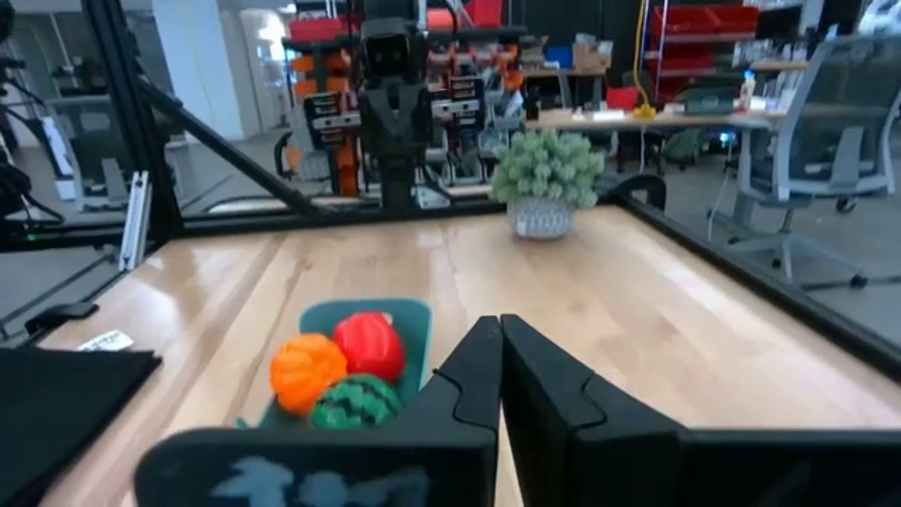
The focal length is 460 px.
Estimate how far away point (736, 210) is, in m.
2.537
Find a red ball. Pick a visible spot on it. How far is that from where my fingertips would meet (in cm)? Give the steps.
Where the fingertips would meet: pixel (497, 332), depth ≈ 10.9 cm
Red ball: pixel (363, 337), depth ≈ 32.9 cm
Ahead = object depth - fingertip depth = 32.9 - 10.9 = 22.0 cm
Right of the fingertips ≈ -7.5 cm
Down from the fingertips ≈ 4.1 cm
Total distance = sqrt(ahead^2 + right^2 + down^2) = sqrt(22.0^2 + (-7.5)^2 + 4.1^2) = 23.6 cm
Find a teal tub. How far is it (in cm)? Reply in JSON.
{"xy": [408, 310], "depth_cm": 35.8}
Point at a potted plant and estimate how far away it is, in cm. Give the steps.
Position in the image: (549, 169)
Edges: (538, 239), (553, 131)
Size in the image = sqrt((553 - 538)^2 + (239 - 131)^2) = 109 px
Physical size ≈ 14.0 cm
Distance = focal length * physical size / size in the image = 460 * 14.0 / 109 = 59.1 cm
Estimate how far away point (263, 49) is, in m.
4.611
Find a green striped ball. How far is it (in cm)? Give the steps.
Position in the image: (358, 403)
Edges: (317, 401), (400, 401)
Size in the image = 400 - 317 = 83 px
Physical size ≈ 4.9 cm
Distance = focal length * physical size / size in the image = 460 * 4.9 / 83 = 27.2 cm
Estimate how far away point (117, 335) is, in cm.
43.4
